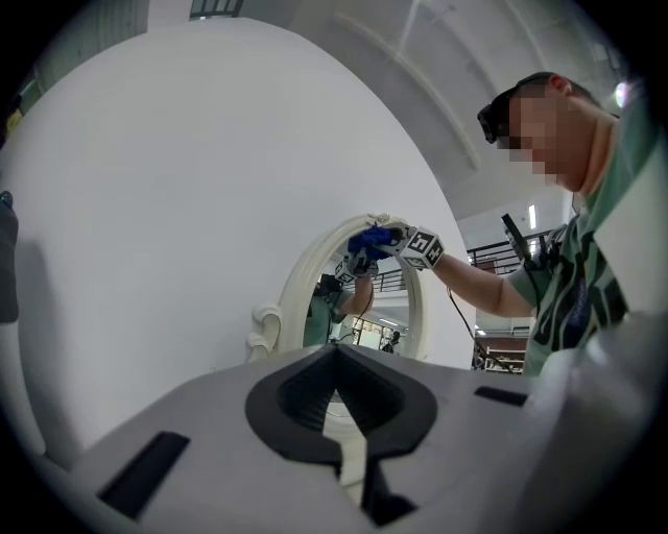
Question: Work out how far the spot at pixel (430, 232) is from the camera's viewpoint. Roughly is fine. Use a full sentence.
Answer: As far as I can tell, the spot at pixel (430, 232) is 33 cm from the camera.

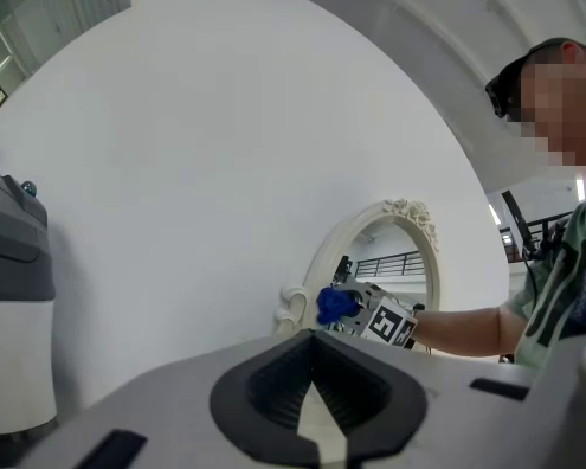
Question: Work out how far the spot at pixel (186, 101) is from the camera's viewpoint. Roughly is fine. Use a full sentence.
Answer: As far as I can tell, the spot at pixel (186, 101) is 46 cm from the camera.

